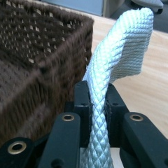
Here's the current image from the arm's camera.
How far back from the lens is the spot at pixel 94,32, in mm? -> 371 mm
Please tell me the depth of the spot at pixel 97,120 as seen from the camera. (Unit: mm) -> 80 mm
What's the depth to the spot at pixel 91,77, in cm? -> 9.1 cm
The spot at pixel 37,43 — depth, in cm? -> 23.6 cm
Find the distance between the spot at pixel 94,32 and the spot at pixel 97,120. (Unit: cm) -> 32.5 cm
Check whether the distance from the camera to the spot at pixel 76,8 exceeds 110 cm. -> yes
